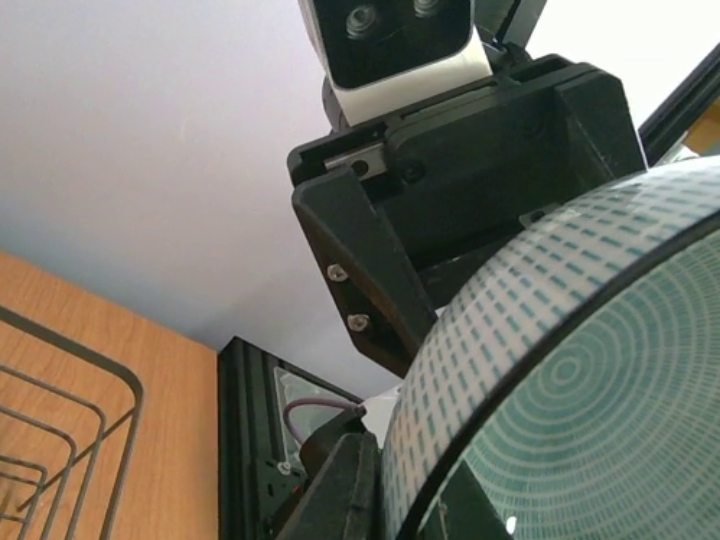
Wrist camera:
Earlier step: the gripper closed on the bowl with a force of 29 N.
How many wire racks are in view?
There is one wire rack in view.
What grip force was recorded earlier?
The recorded grip force was 29 N.
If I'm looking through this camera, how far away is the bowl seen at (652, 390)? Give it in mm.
127
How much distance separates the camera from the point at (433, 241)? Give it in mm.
193
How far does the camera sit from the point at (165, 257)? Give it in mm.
709
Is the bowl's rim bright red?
No, it's dark.
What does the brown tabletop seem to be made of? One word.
Wood
